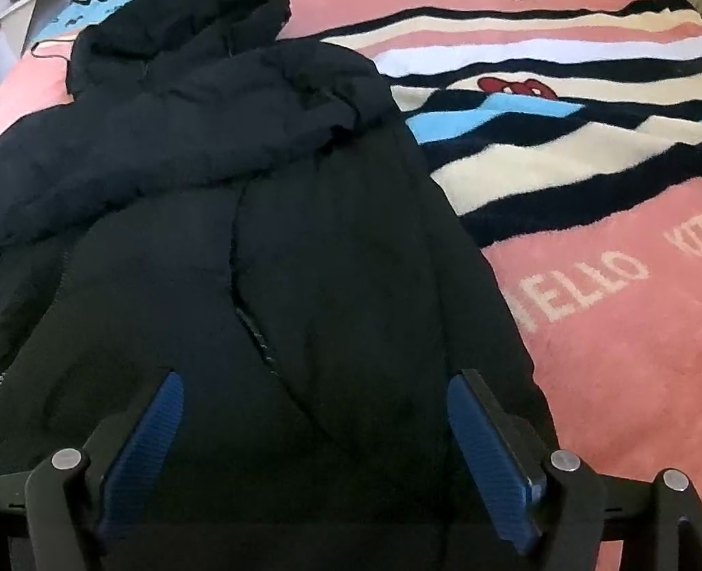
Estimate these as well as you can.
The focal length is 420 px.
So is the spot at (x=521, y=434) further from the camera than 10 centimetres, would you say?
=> No.
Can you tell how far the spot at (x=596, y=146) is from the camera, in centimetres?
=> Approximately 25.9 centimetres.
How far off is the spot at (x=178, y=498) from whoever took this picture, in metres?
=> Approximately 0.124 metres.
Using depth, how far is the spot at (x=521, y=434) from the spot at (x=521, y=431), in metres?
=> Approximately 0.001 metres.
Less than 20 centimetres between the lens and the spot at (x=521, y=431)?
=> Yes.
